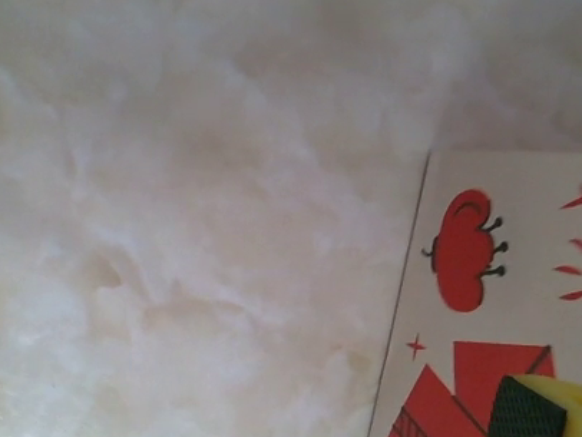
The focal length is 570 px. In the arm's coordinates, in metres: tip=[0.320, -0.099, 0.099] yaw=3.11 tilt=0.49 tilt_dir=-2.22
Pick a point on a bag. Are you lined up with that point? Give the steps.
Bag: pixel (522, 318)
Going straight down, the gripper lands at: (133, 287)
Offset right in the image ≈ 0.093 m
Offset up in the image ≈ -0.002 m
Image right, in the arm's axes = (cos(yaw), sin(yaw)) = (cos(3.11), sin(3.11)) = (-1.000, 0.032)
Image up, in the arm's axes = (-sin(yaw), cos(yaw)) = (-0.032, -1.000)
Move = offset right × image right + offset up × image up = 0.093 × (-1.000, 0.032) + (-0.002) × (-0.032, -1.000) = (-0.093, 0.005) m
Goal = tip + move = (0.320, -0.099) + (-0.093, 0.005) = (0.227, -0.094) m
Distance to move = √((-0.093)² + 0.005²) = 0.093 m
Lined up (within 0.02 m)? 0.093 ≥ 0.02, so no
